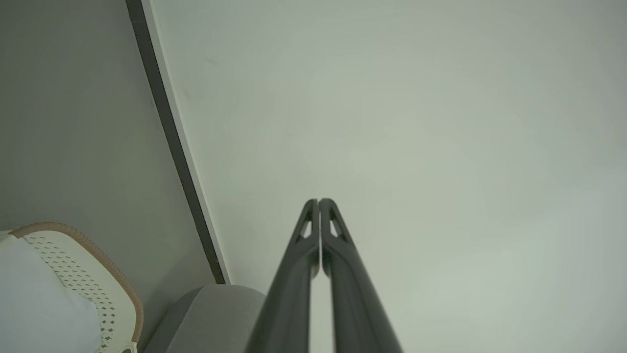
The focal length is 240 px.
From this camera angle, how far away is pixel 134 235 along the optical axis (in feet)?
1.966

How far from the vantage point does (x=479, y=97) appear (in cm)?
62.2

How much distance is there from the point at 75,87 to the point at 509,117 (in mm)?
1027

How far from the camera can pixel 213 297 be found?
69.3 cm

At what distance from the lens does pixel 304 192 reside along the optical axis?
2.588 ft

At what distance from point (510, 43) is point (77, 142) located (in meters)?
0.990

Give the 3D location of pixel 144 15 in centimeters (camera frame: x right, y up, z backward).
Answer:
(-42.3, 42.6, -56.8)

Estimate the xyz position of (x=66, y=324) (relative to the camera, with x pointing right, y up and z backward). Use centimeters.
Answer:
(-41.5, -23.1, -37.2)

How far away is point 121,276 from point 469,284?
112.1 centimetres

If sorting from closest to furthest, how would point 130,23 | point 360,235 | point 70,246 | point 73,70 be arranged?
point 70,246 → point 73,70 → point 130,23 → point 360,235

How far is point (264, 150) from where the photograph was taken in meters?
0.731

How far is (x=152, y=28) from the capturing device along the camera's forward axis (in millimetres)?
582

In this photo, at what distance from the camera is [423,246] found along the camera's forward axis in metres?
0.866

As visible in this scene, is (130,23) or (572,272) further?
(572,272)

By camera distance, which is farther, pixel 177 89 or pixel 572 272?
pixel 572 272

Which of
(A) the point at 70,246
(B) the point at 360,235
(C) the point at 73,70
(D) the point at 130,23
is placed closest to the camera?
(A) the point at 70,246

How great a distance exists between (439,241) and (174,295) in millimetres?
913

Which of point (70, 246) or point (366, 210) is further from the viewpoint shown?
point (366, 210)

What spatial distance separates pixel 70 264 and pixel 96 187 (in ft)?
0.657

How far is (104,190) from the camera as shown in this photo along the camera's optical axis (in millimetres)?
517

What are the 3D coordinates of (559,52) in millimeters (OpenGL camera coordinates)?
(606, 333, -555)

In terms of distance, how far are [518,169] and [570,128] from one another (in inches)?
6.50

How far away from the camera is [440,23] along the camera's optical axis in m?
0.553
